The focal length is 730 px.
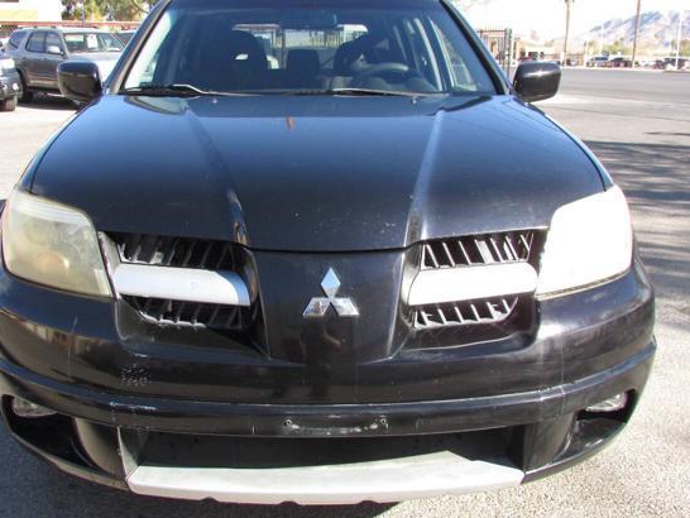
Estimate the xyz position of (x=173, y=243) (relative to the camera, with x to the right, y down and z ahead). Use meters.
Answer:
(-0.44, -0.04, 1.87)

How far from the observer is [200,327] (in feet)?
6.00

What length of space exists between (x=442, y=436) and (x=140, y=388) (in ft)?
2.63

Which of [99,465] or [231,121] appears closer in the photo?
[99,465]

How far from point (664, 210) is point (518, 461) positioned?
210 inches

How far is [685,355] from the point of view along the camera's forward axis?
3648 mm

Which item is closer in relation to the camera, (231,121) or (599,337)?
(599,337)

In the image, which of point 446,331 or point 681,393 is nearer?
point 446,331

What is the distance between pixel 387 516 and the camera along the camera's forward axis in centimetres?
242

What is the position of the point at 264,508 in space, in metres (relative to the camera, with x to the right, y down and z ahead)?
(-0.27, 0.83, 2.45)

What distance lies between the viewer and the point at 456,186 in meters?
1.99

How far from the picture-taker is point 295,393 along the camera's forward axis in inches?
69.5

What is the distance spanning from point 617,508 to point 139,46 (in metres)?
2.72

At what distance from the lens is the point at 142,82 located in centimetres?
317

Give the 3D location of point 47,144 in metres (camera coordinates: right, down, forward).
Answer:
(-0.96, -0.37, 2.33)

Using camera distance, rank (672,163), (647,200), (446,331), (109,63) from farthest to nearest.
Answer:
(109,63), (672,163), (647,200), (446,331)

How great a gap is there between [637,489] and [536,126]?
130 centimetres

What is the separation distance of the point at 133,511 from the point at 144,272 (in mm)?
979

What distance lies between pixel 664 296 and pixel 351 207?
10.6ft

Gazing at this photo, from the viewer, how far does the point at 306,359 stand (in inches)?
69.1

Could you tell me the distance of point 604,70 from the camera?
6688cm

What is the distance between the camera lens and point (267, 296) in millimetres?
1765

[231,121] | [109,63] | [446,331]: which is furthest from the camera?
[109,63]
